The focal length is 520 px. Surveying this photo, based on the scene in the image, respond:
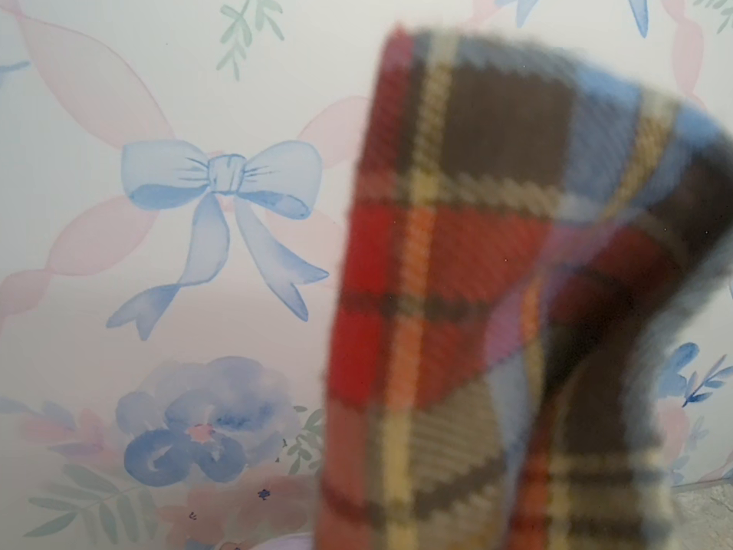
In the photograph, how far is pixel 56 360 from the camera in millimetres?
446

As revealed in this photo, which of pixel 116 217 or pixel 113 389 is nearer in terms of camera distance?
pixel 116 217

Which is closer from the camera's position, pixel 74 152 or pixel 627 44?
pixel 74 152

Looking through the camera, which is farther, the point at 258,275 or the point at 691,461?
the point at 691,461

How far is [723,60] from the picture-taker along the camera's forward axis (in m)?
0.462

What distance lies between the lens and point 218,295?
45.5cm

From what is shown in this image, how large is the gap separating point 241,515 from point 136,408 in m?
0.160

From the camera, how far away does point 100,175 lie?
394 millimetres

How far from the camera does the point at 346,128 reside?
0.418 m

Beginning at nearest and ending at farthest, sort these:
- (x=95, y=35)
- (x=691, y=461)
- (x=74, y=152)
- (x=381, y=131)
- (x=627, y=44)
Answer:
(x=381, y=131) → (x=95, y=35) → (x=74, y=152) → (x=627, y=44) → (x=691, y=461)

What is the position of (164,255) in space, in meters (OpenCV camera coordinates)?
(-0.155, -0.016, 0.429)

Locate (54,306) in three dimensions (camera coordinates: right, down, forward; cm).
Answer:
(-23.3, 2.1, 42.7)

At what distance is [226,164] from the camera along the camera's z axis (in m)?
0.410

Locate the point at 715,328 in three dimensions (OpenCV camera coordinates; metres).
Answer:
(0.458, 0.066, 0.623)

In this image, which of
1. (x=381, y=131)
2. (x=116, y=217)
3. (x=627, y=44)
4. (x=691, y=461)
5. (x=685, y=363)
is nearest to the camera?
(x=381, y=131)

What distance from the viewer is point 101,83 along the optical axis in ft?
1.213

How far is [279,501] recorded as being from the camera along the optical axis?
564 mm

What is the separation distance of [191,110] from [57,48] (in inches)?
3.29

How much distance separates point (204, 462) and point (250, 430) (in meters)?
0.050

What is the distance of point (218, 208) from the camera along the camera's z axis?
0.423m

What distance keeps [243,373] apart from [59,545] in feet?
0.729

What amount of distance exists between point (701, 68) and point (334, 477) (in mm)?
563

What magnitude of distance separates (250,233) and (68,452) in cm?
23.7
